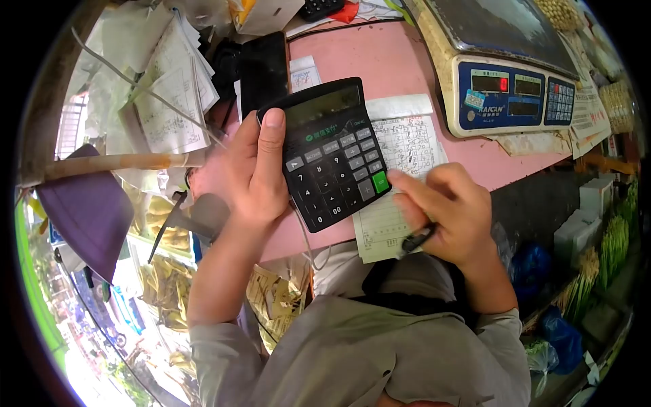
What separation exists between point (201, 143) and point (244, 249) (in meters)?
0.152

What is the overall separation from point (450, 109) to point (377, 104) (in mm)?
94

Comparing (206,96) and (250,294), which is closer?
(206,96)

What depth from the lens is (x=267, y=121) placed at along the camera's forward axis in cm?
17.2

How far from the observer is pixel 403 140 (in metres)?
0.251

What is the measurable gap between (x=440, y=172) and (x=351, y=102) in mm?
122

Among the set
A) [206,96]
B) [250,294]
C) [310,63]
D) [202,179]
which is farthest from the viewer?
[250,294]

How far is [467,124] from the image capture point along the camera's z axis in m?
0.209

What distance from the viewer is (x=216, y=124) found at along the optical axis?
0.282 metres

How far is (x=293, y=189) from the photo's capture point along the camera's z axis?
0.216 m

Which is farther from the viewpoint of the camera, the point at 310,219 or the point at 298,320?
the point at 298,320

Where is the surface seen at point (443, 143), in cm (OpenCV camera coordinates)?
(15.2, -8.6, 25.6)

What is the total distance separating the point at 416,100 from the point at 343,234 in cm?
20.8

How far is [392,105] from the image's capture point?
0.238 meters

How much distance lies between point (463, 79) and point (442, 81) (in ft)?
0.103

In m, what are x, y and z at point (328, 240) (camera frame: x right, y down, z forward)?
(-0.008, 0.050, 0.293)

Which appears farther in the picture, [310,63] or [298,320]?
[298,320]

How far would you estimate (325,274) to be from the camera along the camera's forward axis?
1.594ft

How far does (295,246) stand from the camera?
0.293 metres

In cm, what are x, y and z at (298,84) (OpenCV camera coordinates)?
(-5.1, -16.8, 25.6)

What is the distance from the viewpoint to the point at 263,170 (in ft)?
0.601

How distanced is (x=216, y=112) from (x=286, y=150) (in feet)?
0.624

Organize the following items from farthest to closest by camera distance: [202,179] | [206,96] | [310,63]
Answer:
[202,179], [310,63], [206,96]
